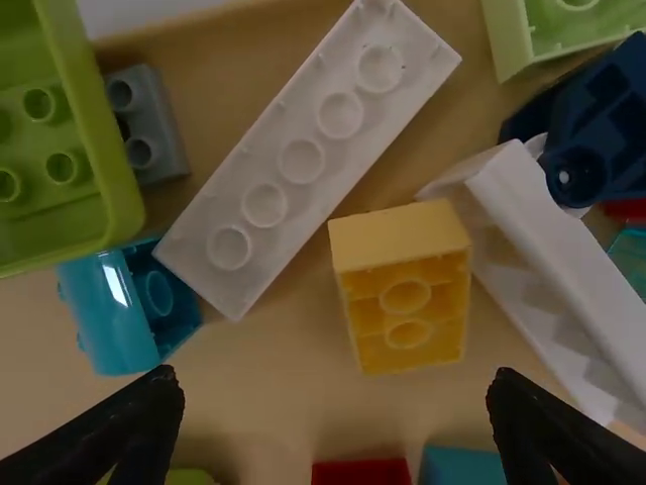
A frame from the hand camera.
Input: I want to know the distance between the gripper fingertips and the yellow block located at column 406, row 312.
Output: 2.7 cm
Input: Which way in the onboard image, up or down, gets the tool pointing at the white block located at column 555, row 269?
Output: up
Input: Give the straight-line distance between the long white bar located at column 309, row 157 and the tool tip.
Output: 6.2 cm
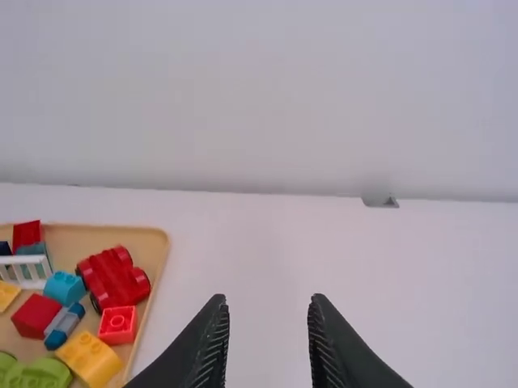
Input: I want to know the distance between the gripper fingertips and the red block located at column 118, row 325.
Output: 28.9 cm
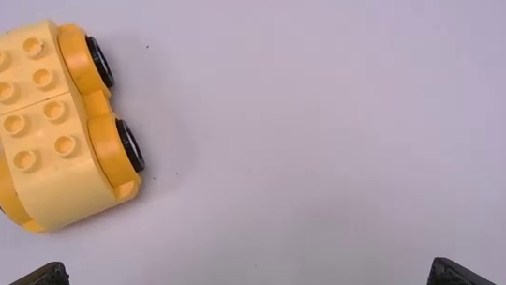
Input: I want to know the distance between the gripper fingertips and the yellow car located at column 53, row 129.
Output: 10.4 cm
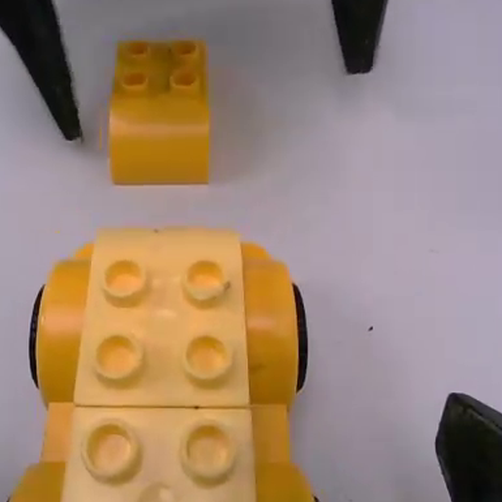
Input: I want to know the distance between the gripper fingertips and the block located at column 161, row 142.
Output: 9.2 cm
